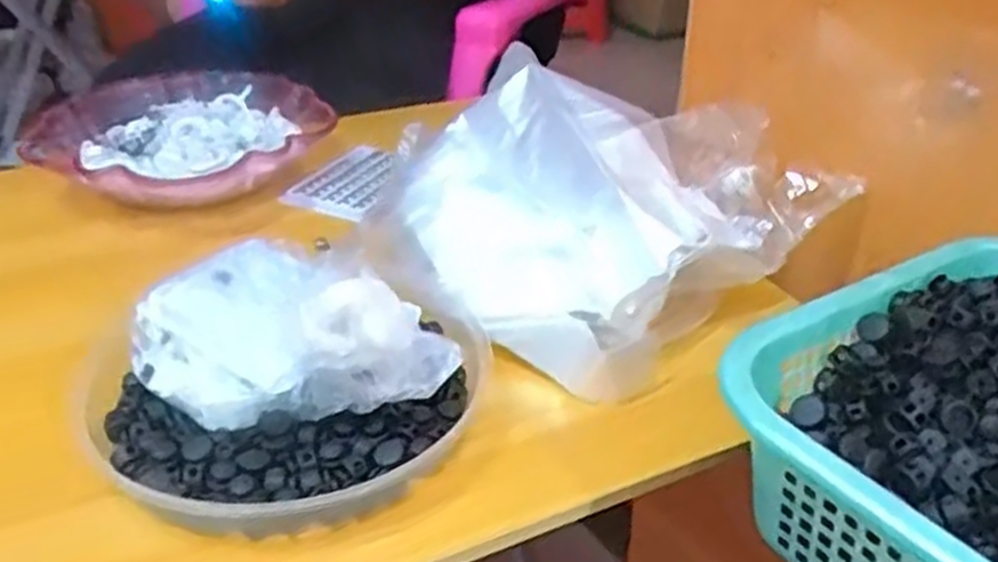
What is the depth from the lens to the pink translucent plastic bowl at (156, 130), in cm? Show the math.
Edges: (19, 134), (329, 134)
Real size across the view ≈ 29.0 cm
Apparent size = 329 − 19 = 310 px
Focal length ≈ 870 px
Distance = focal length × real size ÷ apparent size = 870 × 29.0 ÷ 310 = 81.4 cm
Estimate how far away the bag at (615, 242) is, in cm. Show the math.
Edges: (502, 59), (784, 265)
Real size across the view ≈ 26.8 cm
Apparent size = √((784 − 502)² + (265 − 59)²) = 349 px
Distance = focal length × real size ÷ apparent size = 870 × 26.8 ÷ 349 = 66.8 cm
